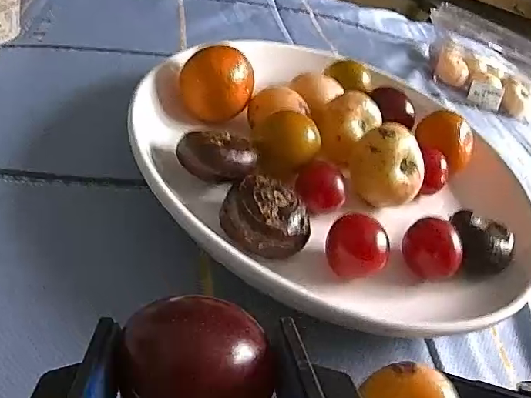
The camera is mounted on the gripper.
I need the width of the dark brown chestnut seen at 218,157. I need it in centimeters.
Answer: 2.5 centimeters
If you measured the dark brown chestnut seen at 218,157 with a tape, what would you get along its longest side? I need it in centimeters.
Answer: 3.9 centimeters
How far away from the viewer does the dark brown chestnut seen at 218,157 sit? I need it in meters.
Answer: 0.224 meters
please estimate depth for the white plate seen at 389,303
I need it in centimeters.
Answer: 20.6 centimeters
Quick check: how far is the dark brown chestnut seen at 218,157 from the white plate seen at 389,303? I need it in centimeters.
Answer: 10.7 centimeters
